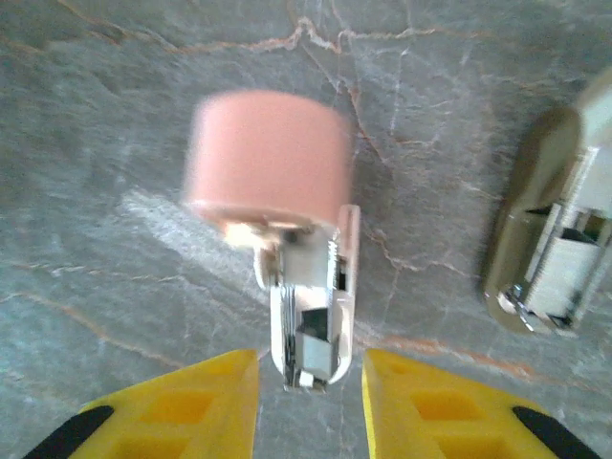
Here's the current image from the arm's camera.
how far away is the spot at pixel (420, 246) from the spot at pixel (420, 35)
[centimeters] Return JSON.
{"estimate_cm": 6.1}
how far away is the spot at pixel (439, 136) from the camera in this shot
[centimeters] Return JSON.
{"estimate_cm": 10.9}
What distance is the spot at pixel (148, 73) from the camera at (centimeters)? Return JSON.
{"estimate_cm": 11.3}
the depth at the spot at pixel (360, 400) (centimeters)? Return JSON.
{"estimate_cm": 13.9}
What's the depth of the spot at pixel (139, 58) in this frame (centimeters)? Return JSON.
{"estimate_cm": 11.3}
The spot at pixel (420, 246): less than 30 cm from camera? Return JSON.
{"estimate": true}
